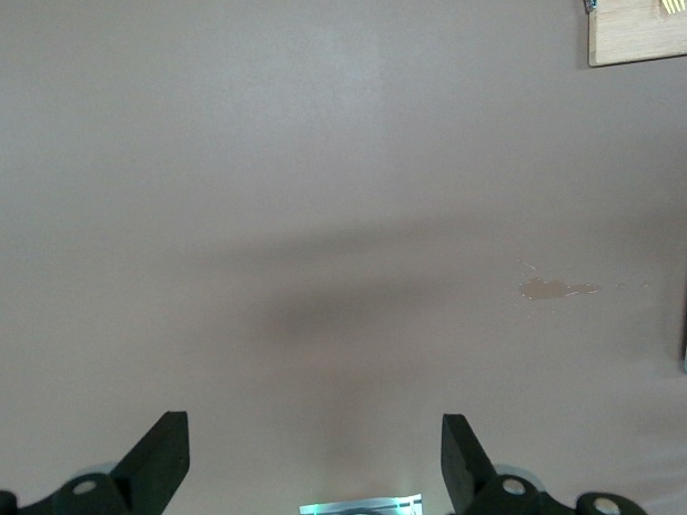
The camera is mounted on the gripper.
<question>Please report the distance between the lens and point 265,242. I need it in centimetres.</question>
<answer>57 cm</answer>
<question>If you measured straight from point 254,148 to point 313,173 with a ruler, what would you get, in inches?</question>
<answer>3 in</answer>
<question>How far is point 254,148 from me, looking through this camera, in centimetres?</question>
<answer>53 cm</answer>
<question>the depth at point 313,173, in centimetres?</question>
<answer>54 cm</answer>
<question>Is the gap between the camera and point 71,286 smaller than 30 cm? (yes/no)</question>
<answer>no</answer>
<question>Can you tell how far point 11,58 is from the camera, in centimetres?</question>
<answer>50 cm</answer>
